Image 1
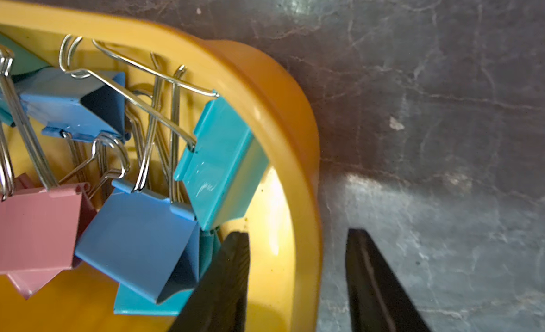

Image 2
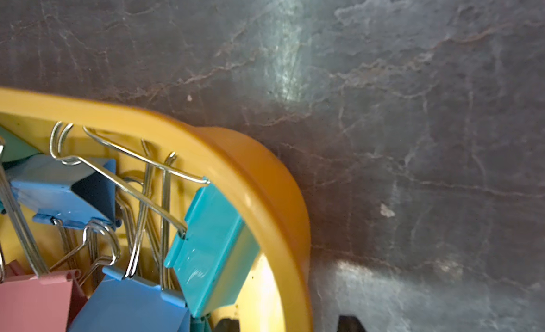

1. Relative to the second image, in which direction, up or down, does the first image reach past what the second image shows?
Down
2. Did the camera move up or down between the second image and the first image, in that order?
Down
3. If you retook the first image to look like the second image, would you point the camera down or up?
Up
